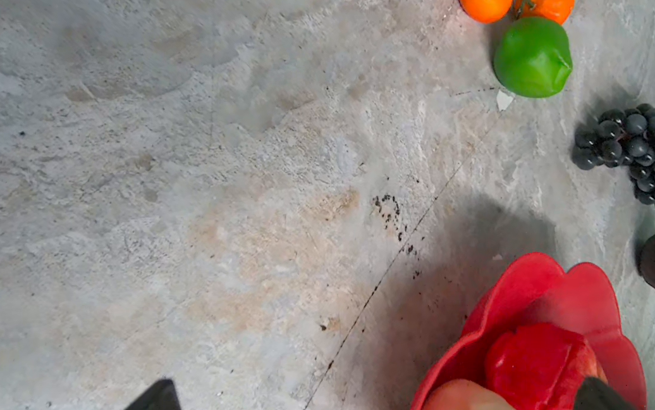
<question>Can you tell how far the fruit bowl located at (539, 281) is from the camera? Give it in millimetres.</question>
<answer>269 mm.</answer>
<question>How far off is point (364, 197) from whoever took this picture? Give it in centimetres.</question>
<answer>24.8 cm.</answer>
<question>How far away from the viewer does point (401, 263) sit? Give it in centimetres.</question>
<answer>26.2 cm.</answer>
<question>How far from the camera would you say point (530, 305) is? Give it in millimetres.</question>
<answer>291 mm.</answer>
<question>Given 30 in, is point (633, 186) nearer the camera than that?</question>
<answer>Yes.</answer>
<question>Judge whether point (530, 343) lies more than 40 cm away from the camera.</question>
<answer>No.</answer>
